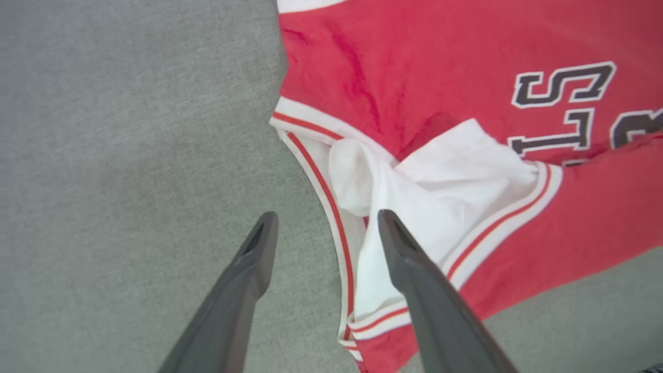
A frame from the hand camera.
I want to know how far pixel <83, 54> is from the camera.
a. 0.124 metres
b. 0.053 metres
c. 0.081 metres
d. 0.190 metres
d.
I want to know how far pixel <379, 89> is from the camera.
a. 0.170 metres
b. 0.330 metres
a.
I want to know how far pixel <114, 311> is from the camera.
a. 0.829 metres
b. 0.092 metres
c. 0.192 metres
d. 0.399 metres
c.
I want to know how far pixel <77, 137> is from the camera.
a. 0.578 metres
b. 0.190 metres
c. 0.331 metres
b.
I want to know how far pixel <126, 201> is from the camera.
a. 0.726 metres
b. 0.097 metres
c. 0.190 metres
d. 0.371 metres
c.
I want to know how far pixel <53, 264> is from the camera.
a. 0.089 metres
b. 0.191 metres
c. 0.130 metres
b.
